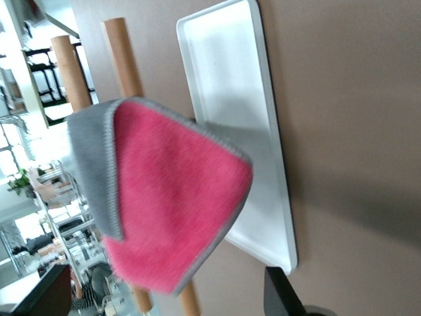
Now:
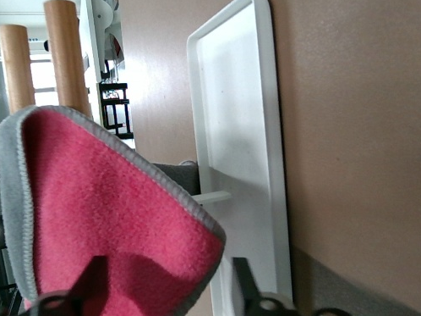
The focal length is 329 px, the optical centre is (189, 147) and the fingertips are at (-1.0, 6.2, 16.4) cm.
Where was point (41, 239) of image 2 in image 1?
[123, 192]
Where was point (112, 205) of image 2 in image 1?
[177, 158]
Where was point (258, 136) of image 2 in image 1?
[254, 95]
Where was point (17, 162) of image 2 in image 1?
[103, 141]
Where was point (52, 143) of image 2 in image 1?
[128, 123]
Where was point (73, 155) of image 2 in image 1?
[147, 130]
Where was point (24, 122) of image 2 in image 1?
[114, 113]
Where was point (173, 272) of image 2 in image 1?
[227, 192]
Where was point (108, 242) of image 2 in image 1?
[176, 183]
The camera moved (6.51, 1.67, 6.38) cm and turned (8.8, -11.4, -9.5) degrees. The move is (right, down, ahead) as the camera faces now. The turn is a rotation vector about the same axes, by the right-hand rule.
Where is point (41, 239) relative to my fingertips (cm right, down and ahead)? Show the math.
In image 1: (123, 192)
Lens distortion: small
Corrected for the turn = (123, 192) rotated by (-8.8, 11.4, 9.5) degrees = (177, 237)
Shift in x = 177 - 41 = 136 px
Pixels from centre = 177 - 189 = -12 px
Depth = (focal length · move right - pixels from centre · move ahead) / shift = (329 · 6.51 - (-12) · 6.38) / 136 = (2141.79 - (-76.56)) / 136 = 2218.35 / 136 = 16.3 cm
Right of the camera = (x - centre x) · depth / focal length = (41 - 189) · 16.3 / 329 = -7.3 cm
Down from the camera = (y - centre y) · depth / focal length = (239 - 147) · 16.3 / 329 = 4.6 cm
Offset = (right, down, depth) - fingertips = (-7.3, 4.6, 16.3) - (-1.0, 6.2, 16.4) = (-6.3, -1.6, -0.1) cm
Is that point where the fingertips would close? no
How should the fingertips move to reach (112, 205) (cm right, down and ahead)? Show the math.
In image 1: (177, 158)
Lens distortion: small
Corrected for the turn = (177, 158) rotated by (-8.8, 11.4, 9.5) degrees = (237, 213)
Shift in x = 237 - 112 = 125 px
Pixels from centre = 237 - 189 = 48 px
Depth = (focal length · move right - pixels from centre · move ahead) / shift = (329 · 6.51 - 48 · 6.38) / 125 = (2141.79 - 306.24) / 125 = 1835.55 / 125 = 14.7 cm
Right of the camera = (x - centre x) · depth / focal length = (112 - 189) · 14.7 / 329 = -3.4 cm
Down from the camera = (y - centre y) · depth / focal length = (205 - 147) · 14.7 / 329 = 2.6 cm
Offset = (right, down, depth) - fingertips = (-3.4, 2.6, 14.7) - (-1.0, 6.2, 16.4) = (-2.4, -3.6, -1.7) cm
Is that point where the fingertips would close? no
